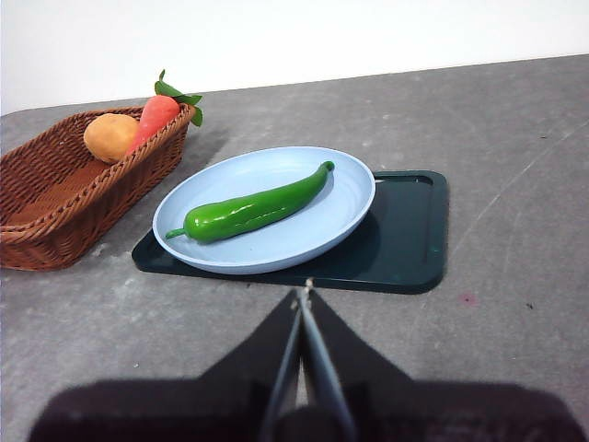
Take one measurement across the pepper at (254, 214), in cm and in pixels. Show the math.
True size ≈ 3.0 cm
Endpoints: (248, 195), (259, 227)
Size in the image = √((259 - 248)² + (227 - 195)²) = 34 px
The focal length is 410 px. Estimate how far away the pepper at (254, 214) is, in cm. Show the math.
Distance = focal length · true size / size in the image = 410 · 3.0 / 34 = 36.2 cm
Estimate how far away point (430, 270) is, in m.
0.297
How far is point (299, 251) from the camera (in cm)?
30.1
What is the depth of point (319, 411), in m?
0.099
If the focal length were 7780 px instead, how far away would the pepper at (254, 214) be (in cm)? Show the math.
Distance = focal length · true size / size in the image = 7780 · 3.0 / 34 = 686.5 cm
